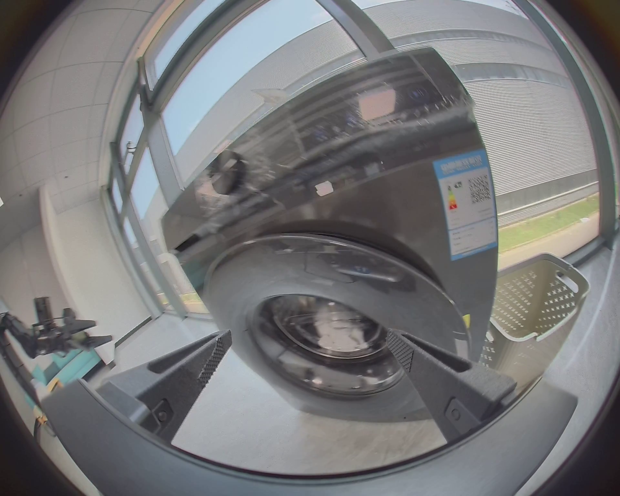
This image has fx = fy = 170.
pixel (397,268) rearward offset from pixel (327,135) (centimetres) = 4
pixel (189,213) rearward offset from pixel (461,201) (centimetres) = 12
pixel (160,307) rearward offset from pixel (191,296) (centimetres) = 81
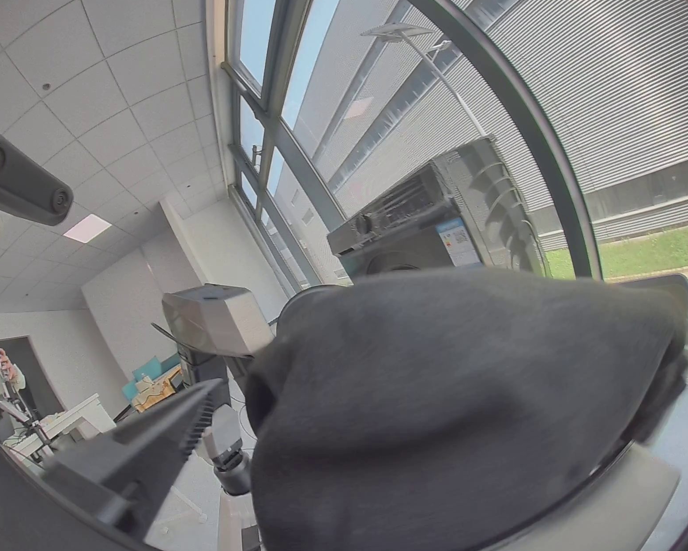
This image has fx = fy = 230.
pixel (152,390) rearward offset from pixel (417,78) (centimetres) = 174
pixel (128,263) rearward offset from pixel (138,212) (centimetres) = 75
